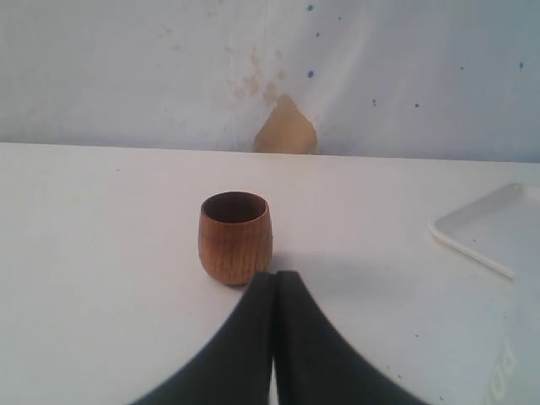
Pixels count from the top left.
How wide is the wood cup from the gripper's point of view?
A: 147 mm
B: 71 mm
Answer:
B
Which is farther away in this picture, the tray or the wood cup?
A: the wood cup
B: the tray
Answer:
B
